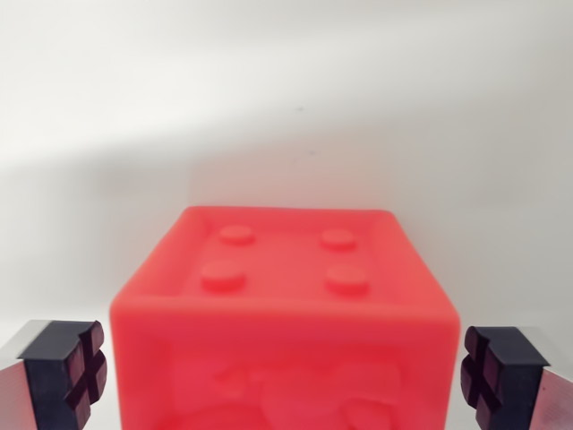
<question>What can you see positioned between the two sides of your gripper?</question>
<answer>A red block</answer>
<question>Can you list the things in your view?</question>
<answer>Red block, two dark gripper fingertips, pale surface</answer>
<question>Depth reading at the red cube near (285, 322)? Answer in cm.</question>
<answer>7.3 cm</answer>
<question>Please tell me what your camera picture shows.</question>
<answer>A red block with four round bumps on top and a raised pattern on its front sits against a pale background, with a dark gripper fingertip on either side.</answer>
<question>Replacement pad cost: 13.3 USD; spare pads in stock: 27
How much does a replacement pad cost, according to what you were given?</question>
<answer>A replacement pad costs 13.3 USD.</answer>
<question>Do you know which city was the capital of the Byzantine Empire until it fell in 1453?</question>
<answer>Constantinople</answer>
